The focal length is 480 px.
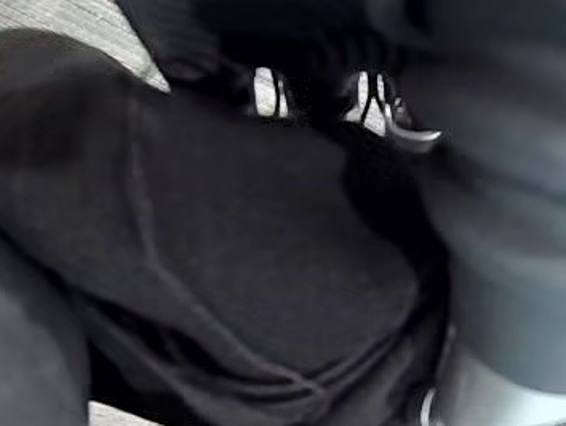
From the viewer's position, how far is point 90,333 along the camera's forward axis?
4.42 inches

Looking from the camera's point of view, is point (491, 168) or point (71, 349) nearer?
point (491, 168)

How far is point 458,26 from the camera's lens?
0.061 metres

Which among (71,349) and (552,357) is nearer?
(552,357)

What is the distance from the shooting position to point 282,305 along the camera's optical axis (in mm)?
89

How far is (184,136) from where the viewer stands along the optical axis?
9.8cm

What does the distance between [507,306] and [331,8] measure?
0.069 m

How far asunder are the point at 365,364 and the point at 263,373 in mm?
19

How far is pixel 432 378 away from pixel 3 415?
75 mm

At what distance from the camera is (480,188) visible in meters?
0.066

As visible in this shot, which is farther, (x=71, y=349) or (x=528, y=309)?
(x=71, y=349)

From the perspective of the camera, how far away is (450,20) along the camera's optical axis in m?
0.062

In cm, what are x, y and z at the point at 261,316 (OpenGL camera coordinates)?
(-0.4, -1.9, -9.0)

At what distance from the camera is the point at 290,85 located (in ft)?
0.433

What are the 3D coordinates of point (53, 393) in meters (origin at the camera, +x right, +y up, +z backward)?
(-0.043, -0.035, -0.099)

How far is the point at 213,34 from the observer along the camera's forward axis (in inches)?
4.75

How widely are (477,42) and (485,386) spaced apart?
57 mm

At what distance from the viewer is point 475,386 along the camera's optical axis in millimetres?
80

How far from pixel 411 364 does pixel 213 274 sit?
0.135 ft

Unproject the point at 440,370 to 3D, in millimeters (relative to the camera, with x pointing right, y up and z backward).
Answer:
(29, -30, -85)

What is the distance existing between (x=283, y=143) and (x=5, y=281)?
5.7cm
